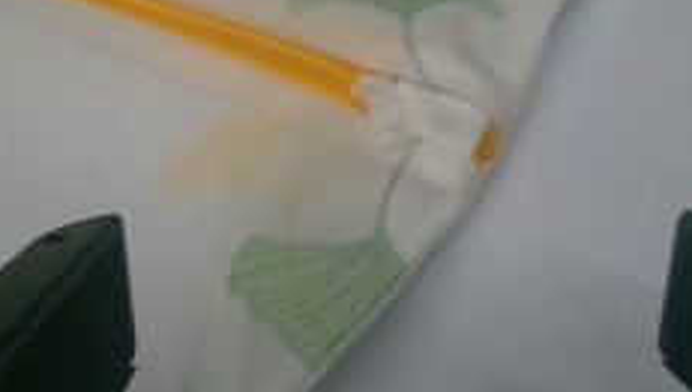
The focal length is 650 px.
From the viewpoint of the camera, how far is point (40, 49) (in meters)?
0.194

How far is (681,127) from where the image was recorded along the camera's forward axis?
175 millimetres

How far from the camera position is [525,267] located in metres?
0.152

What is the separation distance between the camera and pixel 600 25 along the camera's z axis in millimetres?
198

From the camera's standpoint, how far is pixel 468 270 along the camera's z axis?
0.491 feet

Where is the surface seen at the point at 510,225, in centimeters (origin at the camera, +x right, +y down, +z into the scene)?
(4.0, 0.7, 15.8)

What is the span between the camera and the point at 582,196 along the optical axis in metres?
0.164

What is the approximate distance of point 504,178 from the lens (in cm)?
16.7

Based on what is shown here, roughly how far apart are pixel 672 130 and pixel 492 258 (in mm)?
66

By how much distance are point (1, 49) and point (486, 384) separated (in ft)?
0.553

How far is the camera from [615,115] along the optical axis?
177mm

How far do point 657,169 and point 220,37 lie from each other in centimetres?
12.5

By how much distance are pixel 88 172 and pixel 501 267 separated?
10.8cm

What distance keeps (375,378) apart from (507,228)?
0.051 m

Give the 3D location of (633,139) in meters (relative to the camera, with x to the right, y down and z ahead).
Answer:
(0.076, -0.015, 0.173)

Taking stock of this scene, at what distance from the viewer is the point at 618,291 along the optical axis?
149 mm

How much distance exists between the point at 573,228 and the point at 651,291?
2.2 centimetres

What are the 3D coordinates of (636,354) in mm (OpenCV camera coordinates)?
(63, 35, 141)
